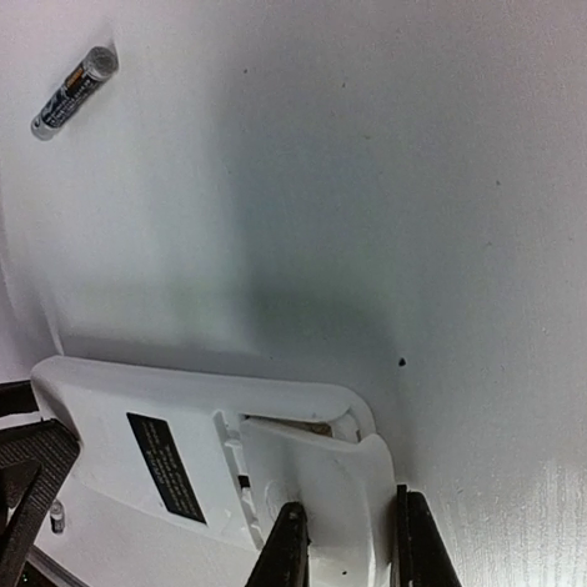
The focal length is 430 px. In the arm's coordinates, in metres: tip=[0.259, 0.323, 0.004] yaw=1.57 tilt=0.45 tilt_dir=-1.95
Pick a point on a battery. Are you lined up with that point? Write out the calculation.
Battery: pixel (99, 65)
Going straight down, the gripper lands at: (344, 519)
Gap right in the picture ≈ -0.076 m
Gap up in the picture ≈ 0.114 m
Picture right, in the arm's axes = (cos(yaw), sin(yaw)) = (cos(1.57), sin(1.57)) = (0.001, 1.000)
Picture up, in the arm's axes = (-sin(yaw), cos(yaw)) = (-1.000, 0.001)
Move = gap right * picture right + gap up * picture up = -0.076 * (0.001, 1.000) + 0.114 * (-1.000, 0.001) = (-0.114, -0.076) m
New position = tip + move = (0.259, 0.323) + (-0.114, -0.076) = (0.145, 0.247) m
Length of the move = sqrt((-0.114)^2 + (-0.076)^2) = 0.137 m
Lined up (within 0.02 m)? 0.137 >= 0.02, so no
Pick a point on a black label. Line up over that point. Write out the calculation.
Black label: pixel (151, 431)
Going straight down, the gripper lands at: (344, 519)
Gap right in the picture ≈ -0.055 m
Gap up in the picture ≈ 0.013 m
Picture right, in the arm's axes = (cos(yaw), sin(yaw)) = (cos(1.57), sin(1.57)) = (0.001, 1.000)
Picture up, in the arm's axes = (-sin(yaw), cos(yaw)) = (-1.000, 0.001)
Move = gap right * picture right + gap up * picture up = -0.055 * (0.001, 1.000) + 0.013 * (-1.000, 0.001) = (-0.013, -0.055) m
New position = tip + move = (0.259, 0.323) + (-0.013, -0.055) = (0.246, 0.268) m
Length of the move = sqrt((-0.013)^2 + (-0.055)^2) = 0.057 m
Lined up before the move (within 0.02 m)? 0.057 >= 0.02, so no
